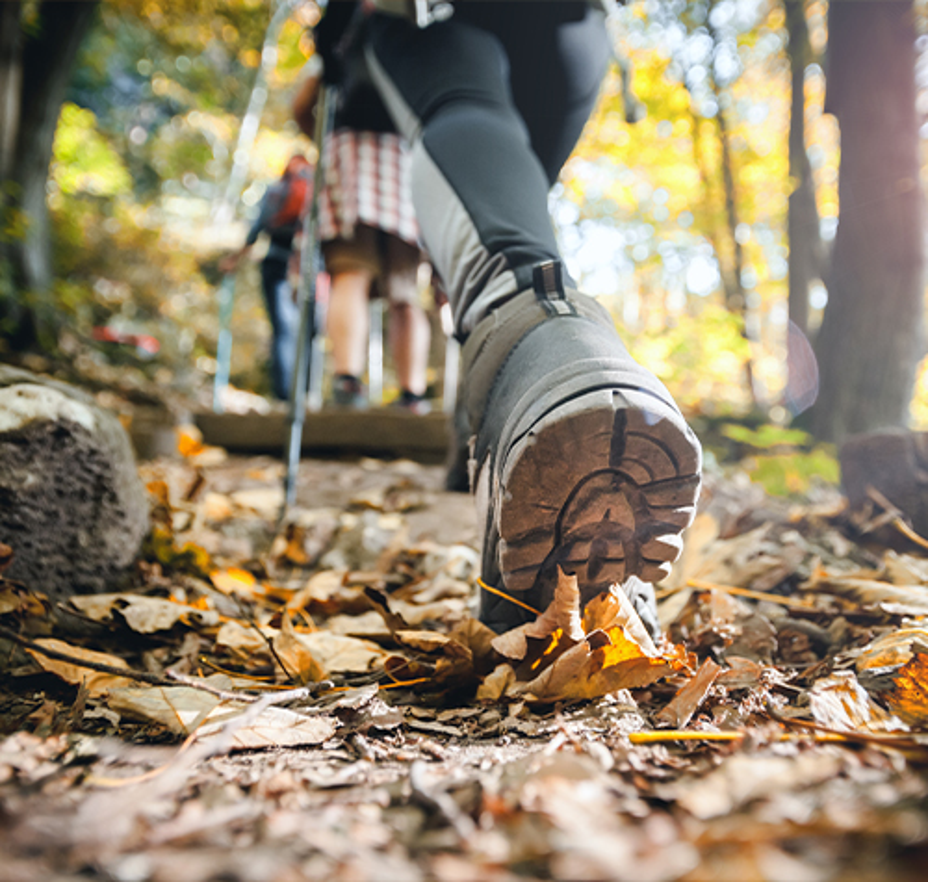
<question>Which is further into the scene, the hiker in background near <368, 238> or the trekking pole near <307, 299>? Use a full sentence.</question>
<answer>Comparing how far the hiker in background near <368, 238> and the trekking pole near <307, 299> are from the camera, the farther is the hiker in background.</answer>
